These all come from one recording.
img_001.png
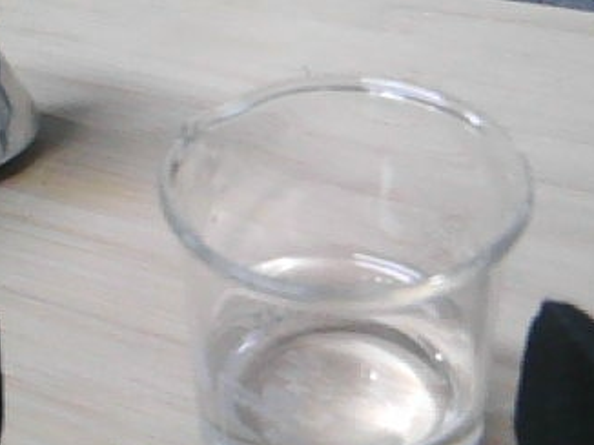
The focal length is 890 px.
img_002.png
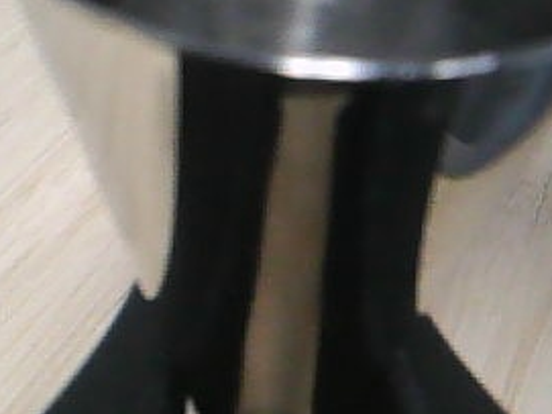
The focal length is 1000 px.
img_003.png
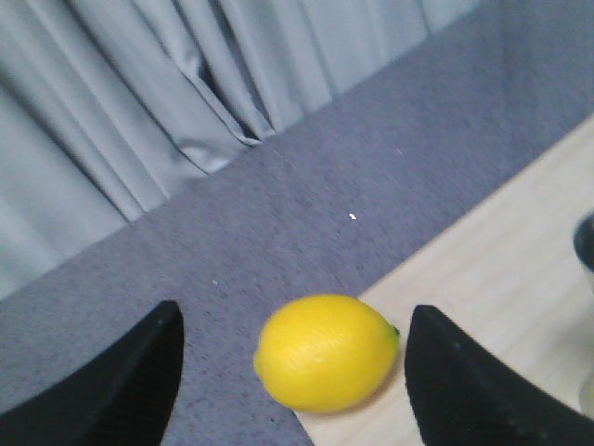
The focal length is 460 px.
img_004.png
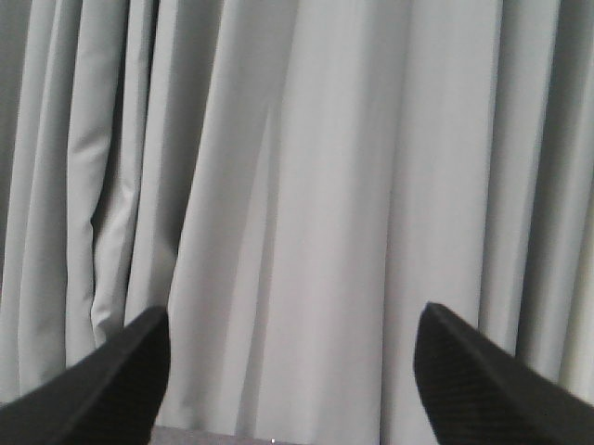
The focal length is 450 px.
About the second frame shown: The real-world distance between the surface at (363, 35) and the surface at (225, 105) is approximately 4.3 cm.
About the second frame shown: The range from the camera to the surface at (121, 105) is 7.1 cm.
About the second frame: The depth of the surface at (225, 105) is 6.6 cm.
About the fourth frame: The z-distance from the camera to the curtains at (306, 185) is 61.2 cm.
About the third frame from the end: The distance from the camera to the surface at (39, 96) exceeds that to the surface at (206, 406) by 18.6 cm.
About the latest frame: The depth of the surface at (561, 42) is 57.7 cm.
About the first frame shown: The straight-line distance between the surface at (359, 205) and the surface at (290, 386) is 2.9 cm.
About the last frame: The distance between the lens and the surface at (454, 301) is 57.3 cm.
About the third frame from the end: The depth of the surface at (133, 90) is 6.9 cm.
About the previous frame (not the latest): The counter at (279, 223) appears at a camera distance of 49.1 cm.
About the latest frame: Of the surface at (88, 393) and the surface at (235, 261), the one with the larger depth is the surface at (235, 261).
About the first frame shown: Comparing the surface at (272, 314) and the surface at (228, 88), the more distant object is the surface at (228, 88).
